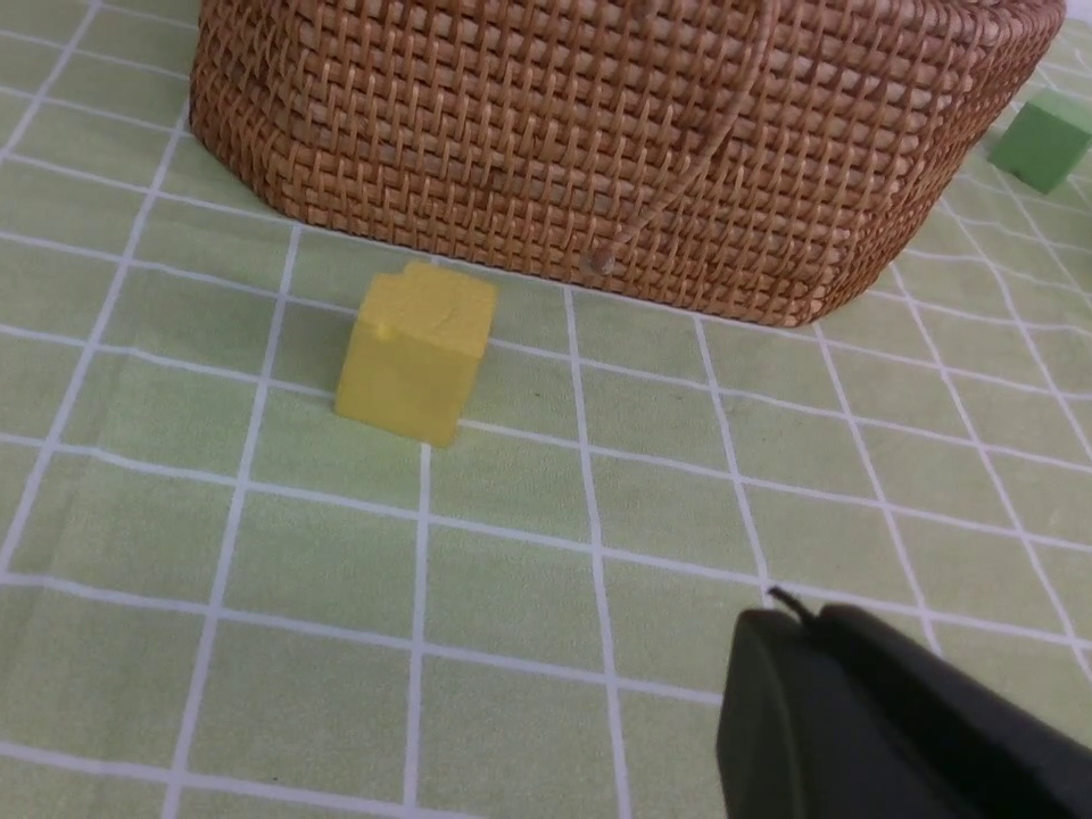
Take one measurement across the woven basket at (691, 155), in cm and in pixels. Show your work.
True size ≈ 23.7 cm
Edges: (224, 163), (959, 163)
Apparent size = 959 − 224 = 735 px
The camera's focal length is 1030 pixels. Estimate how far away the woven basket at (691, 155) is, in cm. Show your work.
Depth = focal length × true size / apparent size = 1030 × 23.7 / 735 = 33.2 cm
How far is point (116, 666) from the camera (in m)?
0.22
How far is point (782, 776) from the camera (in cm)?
8.8
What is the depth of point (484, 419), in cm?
30.7
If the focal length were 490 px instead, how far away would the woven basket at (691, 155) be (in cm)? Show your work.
Depth = focal length × true size / apparent size = 490 × 23.7 / 735 = 15.8 cm
